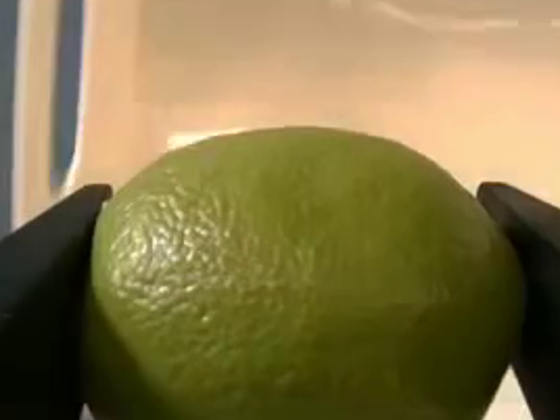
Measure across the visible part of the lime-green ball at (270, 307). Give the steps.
Physical size ≈ 5.4 cm
Endpoints: (86, 307), (521, 307)
Size in pixels = 521 − 86 = 435 px
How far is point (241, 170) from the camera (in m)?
0.084
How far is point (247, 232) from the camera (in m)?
0.078
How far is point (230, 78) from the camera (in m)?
0.217
